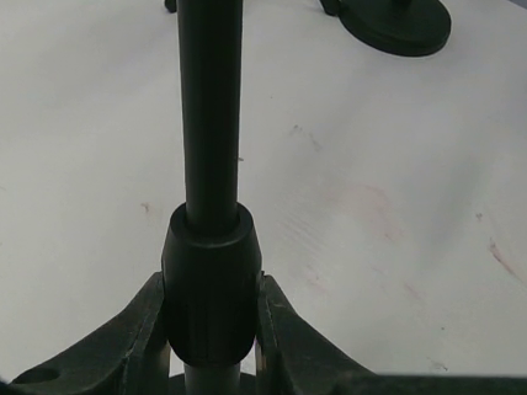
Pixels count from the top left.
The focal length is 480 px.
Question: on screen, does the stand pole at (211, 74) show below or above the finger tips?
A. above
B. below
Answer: A. above

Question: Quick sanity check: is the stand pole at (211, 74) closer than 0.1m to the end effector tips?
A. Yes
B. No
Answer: A. Yes

